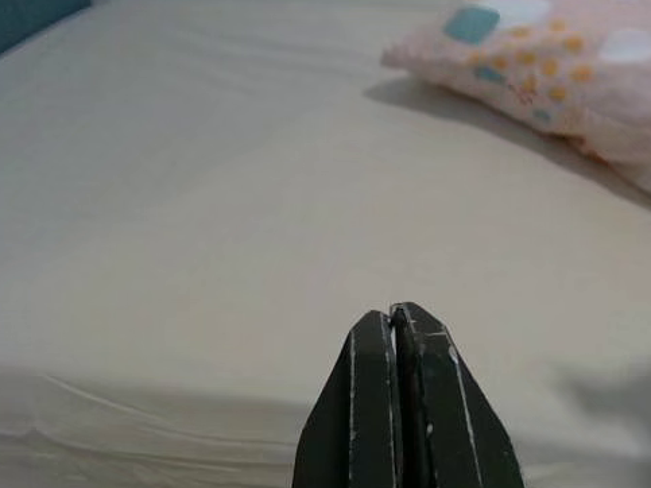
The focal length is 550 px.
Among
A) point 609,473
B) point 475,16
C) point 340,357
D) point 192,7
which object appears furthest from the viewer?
point 192,7

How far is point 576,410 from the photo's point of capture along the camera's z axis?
31.9cm

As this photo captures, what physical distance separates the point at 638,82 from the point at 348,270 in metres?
0.27

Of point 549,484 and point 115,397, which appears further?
point 115,397

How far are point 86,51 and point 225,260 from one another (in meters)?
0.55

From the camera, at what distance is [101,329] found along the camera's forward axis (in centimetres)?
39.5

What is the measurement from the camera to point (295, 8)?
91.6 cm

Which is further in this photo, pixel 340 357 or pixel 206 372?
pixel 206 372

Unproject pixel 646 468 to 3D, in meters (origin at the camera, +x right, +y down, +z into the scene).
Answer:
(0.185, 0.129, 0.300)

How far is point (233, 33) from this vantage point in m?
0.84

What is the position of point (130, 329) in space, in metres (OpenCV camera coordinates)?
(-0.138, 0.061, 0.393)

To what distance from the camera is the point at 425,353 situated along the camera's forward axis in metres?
0.08

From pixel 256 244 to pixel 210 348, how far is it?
10.7 cm

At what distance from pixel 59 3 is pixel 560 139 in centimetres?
82.6

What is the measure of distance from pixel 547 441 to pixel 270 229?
10.48 inches

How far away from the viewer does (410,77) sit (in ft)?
2.20

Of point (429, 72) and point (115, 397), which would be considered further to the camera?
point (429, 72)

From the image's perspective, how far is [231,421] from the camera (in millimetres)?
347

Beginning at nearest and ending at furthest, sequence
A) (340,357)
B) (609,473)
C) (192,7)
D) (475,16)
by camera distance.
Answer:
1. (340,357)
2. (609,473)
3. (475,16)
4. (192,7)

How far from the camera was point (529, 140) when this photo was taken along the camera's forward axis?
0.53 metres

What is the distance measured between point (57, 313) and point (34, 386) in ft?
0.19

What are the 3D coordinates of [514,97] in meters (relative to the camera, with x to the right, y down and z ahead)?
(0.175, -0.135, 0.503)

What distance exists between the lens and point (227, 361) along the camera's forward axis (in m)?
0.36
